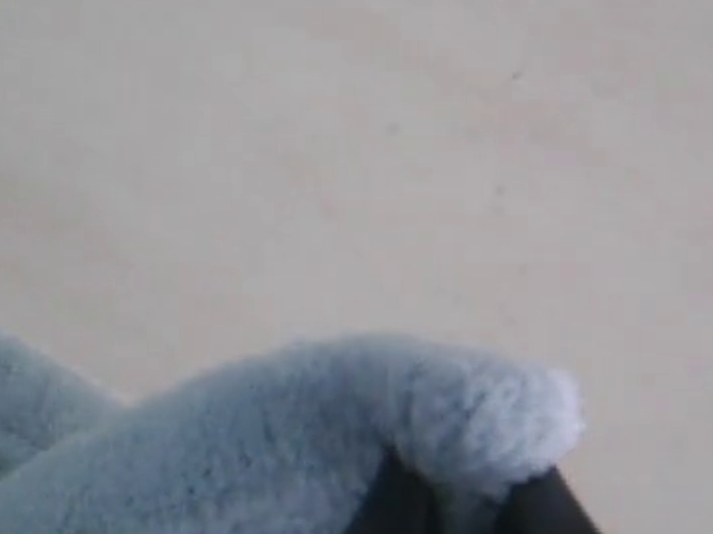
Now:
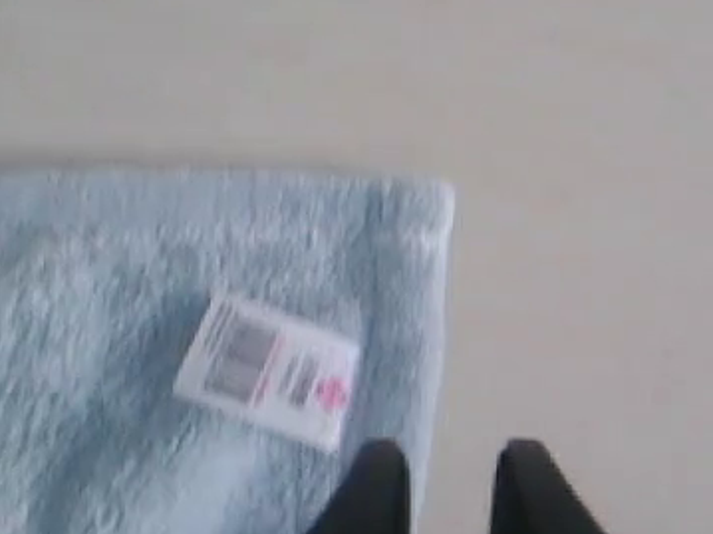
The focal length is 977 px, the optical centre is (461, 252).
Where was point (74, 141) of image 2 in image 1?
out of view
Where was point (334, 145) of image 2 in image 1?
out of view
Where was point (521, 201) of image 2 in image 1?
out of view
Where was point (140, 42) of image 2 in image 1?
out of view
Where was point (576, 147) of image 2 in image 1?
out of view
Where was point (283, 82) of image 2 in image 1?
out of view
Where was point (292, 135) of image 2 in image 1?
out of view
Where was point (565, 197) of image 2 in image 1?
out of view
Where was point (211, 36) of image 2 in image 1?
out of view
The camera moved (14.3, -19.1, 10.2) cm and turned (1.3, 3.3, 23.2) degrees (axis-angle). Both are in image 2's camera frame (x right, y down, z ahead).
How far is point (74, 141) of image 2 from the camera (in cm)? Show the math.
In image 1: out of view, so can't triangulate
Depth by eye ≈ 27.3 cm
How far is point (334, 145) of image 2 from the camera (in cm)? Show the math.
In image 1: out of view, so can't triangulate
Depth by eye ≈ 28.7 cm
